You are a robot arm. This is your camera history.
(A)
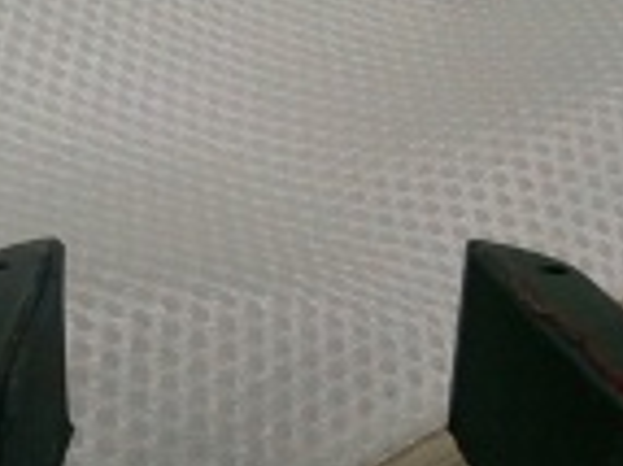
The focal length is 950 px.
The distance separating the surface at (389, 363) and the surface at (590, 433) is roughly 8.3 cm.
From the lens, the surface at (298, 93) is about 19.8 cm away.
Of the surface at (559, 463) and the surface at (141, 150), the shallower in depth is the surface at (559, 463).
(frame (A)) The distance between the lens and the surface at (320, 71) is 20.2 cm.
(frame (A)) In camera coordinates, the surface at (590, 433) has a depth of 8.2 cm.
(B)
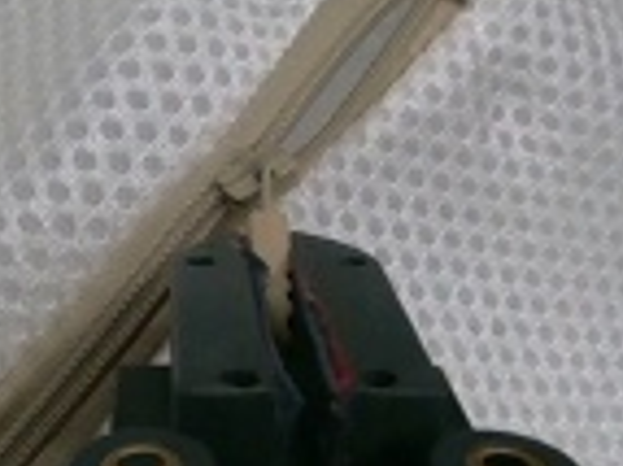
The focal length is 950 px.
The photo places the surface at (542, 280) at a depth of 17.4 cm.
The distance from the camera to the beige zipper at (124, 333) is 10.8 cm.
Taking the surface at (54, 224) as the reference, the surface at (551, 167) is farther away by 6.5 cm.
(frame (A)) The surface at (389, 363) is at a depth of 16.4 cm.
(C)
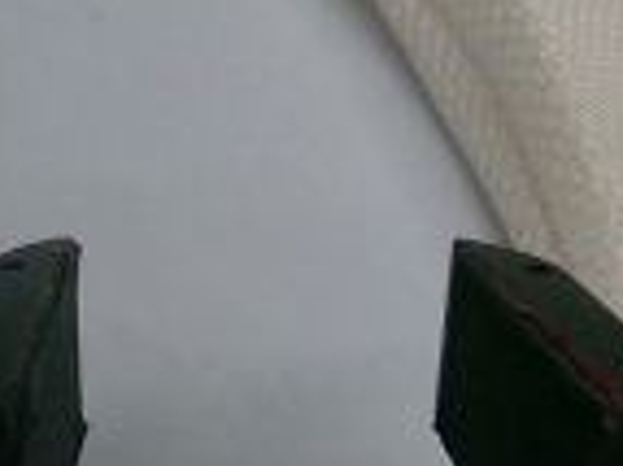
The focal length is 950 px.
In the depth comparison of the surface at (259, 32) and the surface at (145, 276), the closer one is the surface at (145, 276).
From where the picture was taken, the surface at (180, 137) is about 18.6 cm away.
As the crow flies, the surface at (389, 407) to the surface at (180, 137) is 6.7 cm.
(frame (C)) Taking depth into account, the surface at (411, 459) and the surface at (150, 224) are 6.1 cm apart.
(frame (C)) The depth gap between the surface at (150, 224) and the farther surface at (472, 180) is 3.3 cm.
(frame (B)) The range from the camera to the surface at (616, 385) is 17.6 cm.
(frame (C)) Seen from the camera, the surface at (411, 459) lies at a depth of 15.4 cm.
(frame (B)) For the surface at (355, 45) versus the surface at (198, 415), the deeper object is the surface at (355, 45).
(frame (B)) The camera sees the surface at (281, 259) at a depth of 11.5 cm.
